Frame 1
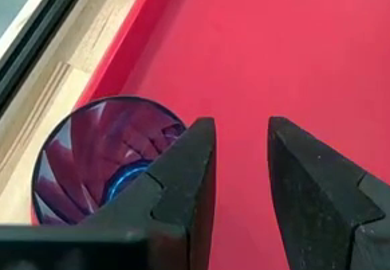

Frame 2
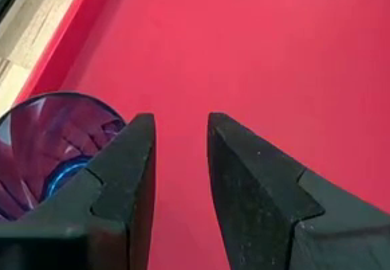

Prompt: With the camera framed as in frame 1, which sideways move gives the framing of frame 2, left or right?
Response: right

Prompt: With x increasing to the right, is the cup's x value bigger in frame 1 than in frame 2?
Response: yes

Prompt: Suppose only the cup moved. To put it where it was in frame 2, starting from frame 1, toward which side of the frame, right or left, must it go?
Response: left

